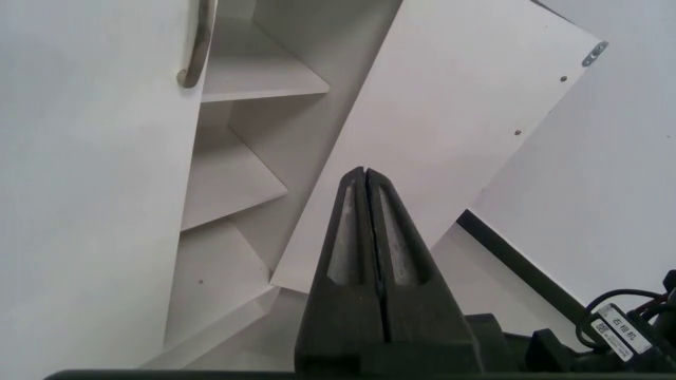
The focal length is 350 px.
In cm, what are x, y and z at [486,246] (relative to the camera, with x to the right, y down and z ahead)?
(60.9, 21.7, 136.4)

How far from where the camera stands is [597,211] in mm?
1057

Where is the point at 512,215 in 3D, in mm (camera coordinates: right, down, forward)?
(658, 87, 1253)

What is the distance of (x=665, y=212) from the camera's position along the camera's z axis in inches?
36.17

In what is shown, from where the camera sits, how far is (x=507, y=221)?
1.272 m

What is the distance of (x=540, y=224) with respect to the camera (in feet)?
3.910

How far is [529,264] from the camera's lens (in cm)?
127.1

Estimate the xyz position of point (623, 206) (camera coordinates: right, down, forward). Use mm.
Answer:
(856, 43, 994)

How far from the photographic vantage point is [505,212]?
1.270 metres

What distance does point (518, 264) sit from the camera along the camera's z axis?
1.298m

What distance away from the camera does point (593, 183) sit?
104.0 cm

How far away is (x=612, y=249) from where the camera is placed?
1.048 meters
